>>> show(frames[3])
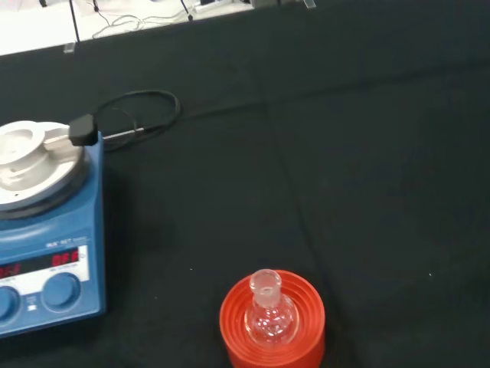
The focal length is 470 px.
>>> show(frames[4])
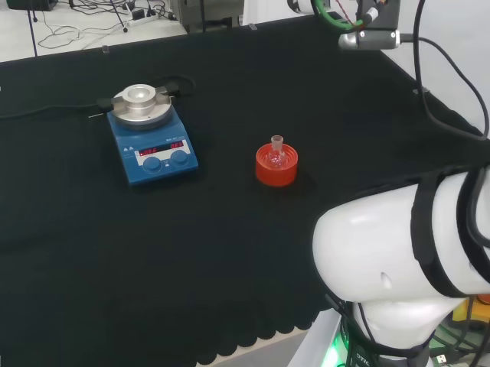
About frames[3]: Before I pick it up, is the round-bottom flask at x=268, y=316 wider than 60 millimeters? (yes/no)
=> No
